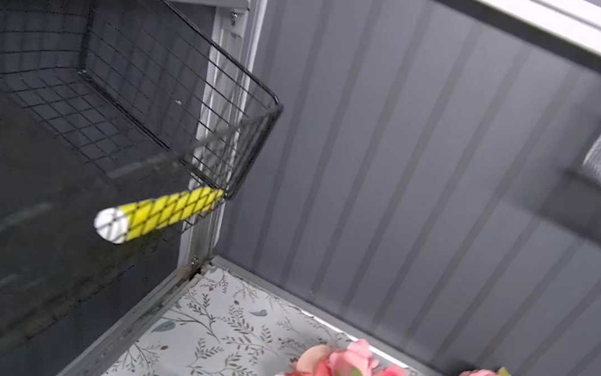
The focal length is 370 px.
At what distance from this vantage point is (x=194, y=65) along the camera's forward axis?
0.471 m

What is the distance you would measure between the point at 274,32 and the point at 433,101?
0.719 ft

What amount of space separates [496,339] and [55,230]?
578mm

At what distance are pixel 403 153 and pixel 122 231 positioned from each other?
1.297 ft

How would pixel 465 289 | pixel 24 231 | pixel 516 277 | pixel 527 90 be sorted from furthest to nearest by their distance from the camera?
pixel 465 289 > pixel 516 277 > pixel 527 90 > pixel 24 231

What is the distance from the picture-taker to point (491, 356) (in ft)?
1.781

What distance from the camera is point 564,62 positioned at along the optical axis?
0.407 metres

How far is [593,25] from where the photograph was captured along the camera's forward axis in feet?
1.237

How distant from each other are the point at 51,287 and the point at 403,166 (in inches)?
16.87

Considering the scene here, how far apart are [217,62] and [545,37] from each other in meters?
0.376

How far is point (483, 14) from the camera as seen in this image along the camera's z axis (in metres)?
0.424

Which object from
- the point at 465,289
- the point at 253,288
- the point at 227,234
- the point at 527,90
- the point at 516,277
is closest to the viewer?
the point at 527,90

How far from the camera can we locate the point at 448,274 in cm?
52.8

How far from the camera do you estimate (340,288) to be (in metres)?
0.605

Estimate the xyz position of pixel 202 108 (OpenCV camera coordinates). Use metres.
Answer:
(-0.129, -0.095, 0.529)

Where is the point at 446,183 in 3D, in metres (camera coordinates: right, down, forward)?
(0.194, -0.003, 0.491)

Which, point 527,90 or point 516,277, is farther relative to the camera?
point 516,277

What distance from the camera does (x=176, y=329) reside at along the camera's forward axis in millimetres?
487

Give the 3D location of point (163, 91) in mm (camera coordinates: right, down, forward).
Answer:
(-149, -95, 439)

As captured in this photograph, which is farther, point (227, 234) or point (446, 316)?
point (227, 234)

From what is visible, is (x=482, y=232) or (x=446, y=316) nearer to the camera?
(x=482, y=232)

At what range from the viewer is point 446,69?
453 millimetres

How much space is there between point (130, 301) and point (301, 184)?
0.961 ft
